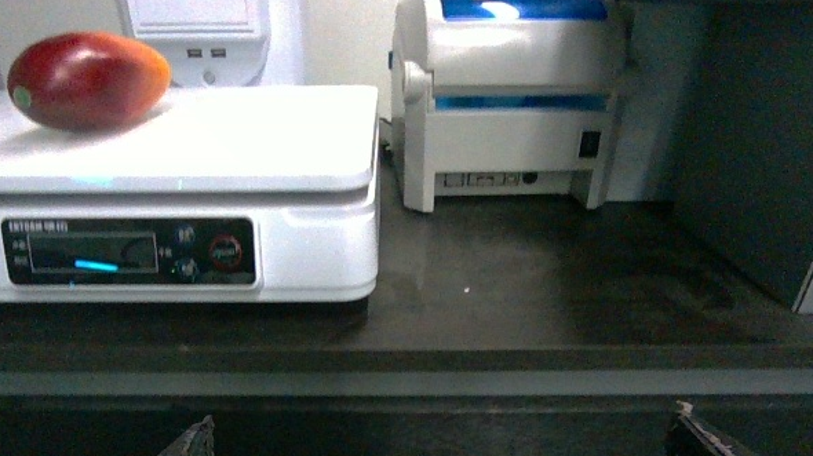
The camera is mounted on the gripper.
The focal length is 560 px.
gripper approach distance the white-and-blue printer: 38.0 cm
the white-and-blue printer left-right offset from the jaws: right by 7.9 cm
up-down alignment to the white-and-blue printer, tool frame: up by 1.6 cm
